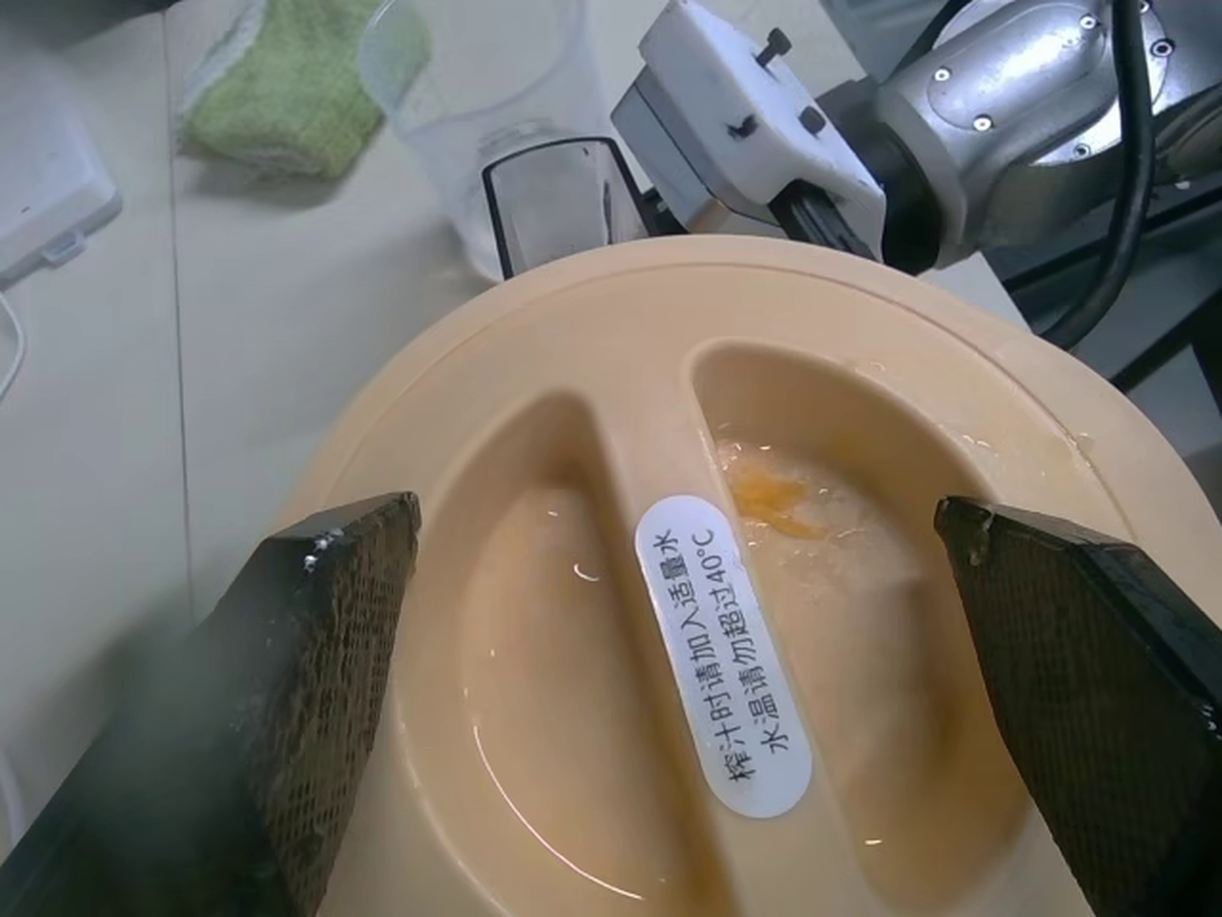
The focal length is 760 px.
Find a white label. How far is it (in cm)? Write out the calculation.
Location: (749, 734)
Endpoints: (663, 499), (776, 814)
Apparent span = √((776 − 663)² + (814 − 499)²) = 335 px
Physical span ≈ 3.9 cm
Depth = focal length × physical span ÷ apparent span = 760 × 3.9 ÷ 335 = 8.8 cm
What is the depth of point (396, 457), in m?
0.11
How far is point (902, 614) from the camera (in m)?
0.10
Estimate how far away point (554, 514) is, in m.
0.11
